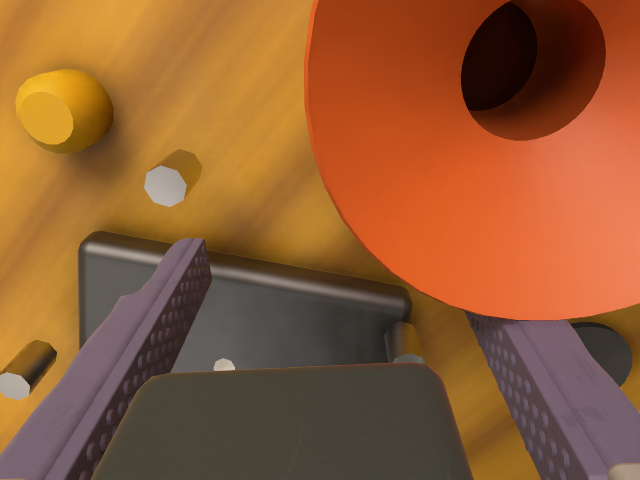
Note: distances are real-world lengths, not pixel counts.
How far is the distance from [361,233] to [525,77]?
0.381ft

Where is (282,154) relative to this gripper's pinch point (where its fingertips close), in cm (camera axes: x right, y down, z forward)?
(-1.7, -3.8, 2.4)

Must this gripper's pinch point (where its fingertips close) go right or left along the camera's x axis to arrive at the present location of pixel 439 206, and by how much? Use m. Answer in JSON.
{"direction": "right", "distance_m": 0.025}

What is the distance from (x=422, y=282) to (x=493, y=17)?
11.3 centimetres

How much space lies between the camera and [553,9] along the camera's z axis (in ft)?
0.394

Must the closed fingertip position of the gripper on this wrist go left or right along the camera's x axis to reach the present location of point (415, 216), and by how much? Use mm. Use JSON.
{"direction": "right", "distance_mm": 19}

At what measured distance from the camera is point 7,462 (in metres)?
0.082

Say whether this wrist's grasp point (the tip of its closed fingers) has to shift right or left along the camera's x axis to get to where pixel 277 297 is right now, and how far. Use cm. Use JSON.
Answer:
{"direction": "left", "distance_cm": 1.9}

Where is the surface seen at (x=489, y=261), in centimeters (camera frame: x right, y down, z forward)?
(3.8, 0.5, 10.9)

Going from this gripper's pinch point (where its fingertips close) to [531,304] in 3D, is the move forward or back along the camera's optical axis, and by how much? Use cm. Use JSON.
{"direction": "back", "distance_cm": 6.1}

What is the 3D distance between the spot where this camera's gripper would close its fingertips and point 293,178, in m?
0.043

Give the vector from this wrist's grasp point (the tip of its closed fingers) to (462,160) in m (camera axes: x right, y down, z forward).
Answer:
(0.031, -0.022, -0.057)

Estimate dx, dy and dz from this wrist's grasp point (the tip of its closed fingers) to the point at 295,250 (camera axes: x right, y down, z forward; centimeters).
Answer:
(-1.2, 0.0, 4.2)

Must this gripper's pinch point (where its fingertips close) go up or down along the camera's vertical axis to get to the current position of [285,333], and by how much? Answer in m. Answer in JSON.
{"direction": "down", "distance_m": 0.035}

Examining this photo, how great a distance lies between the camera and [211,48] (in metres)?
0.177

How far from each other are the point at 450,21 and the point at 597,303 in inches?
2.67

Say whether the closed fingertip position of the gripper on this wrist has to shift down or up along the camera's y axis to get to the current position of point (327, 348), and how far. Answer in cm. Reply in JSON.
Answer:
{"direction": "down", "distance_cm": 4.2}

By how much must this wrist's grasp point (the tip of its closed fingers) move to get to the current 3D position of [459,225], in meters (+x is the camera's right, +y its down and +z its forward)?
(0.029, -0.008, -0.059)

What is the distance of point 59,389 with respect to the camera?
9.9cm

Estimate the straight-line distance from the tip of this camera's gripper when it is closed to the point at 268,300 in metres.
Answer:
0.044
